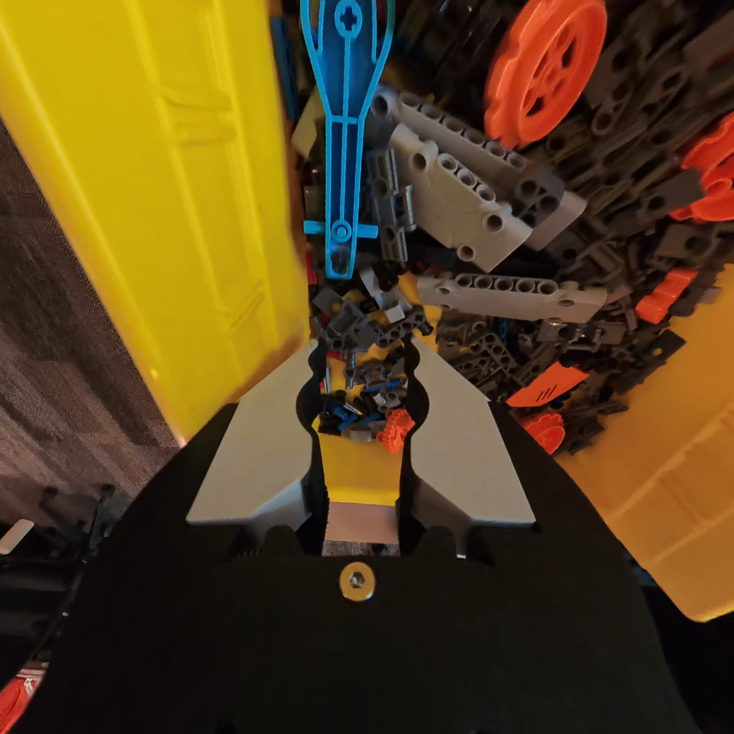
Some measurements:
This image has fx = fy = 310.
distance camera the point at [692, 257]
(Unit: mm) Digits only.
120
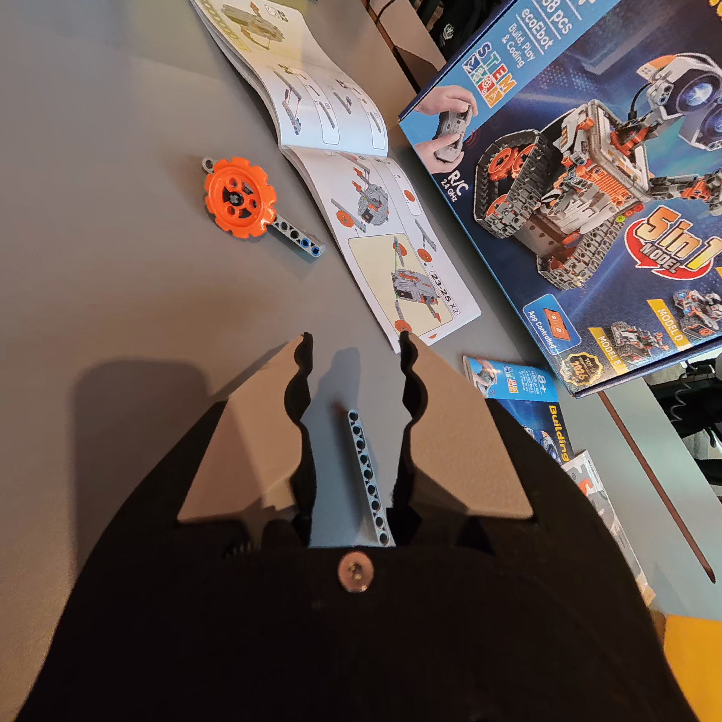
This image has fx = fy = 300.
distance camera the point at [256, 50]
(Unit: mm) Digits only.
238
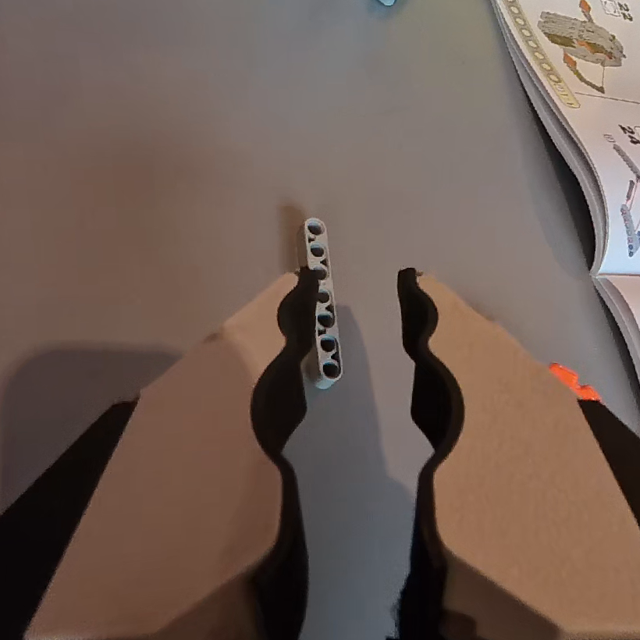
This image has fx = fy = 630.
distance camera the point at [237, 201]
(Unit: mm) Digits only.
207
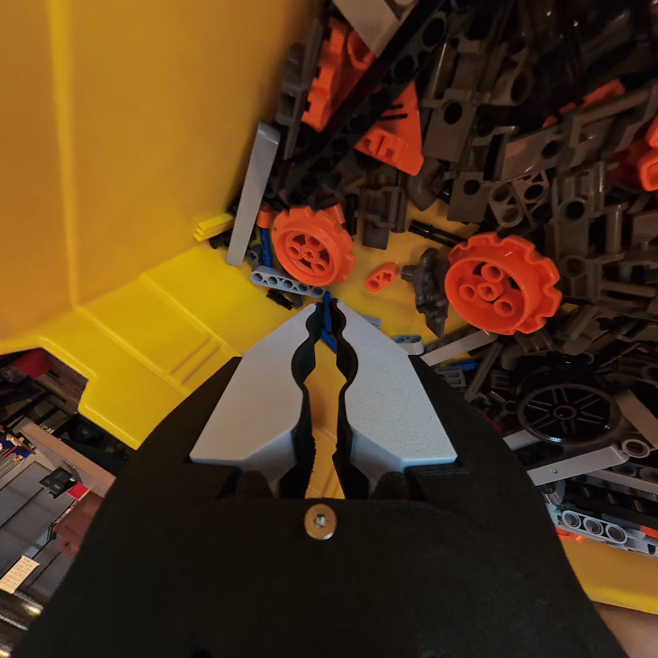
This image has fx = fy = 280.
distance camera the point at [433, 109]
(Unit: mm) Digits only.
80
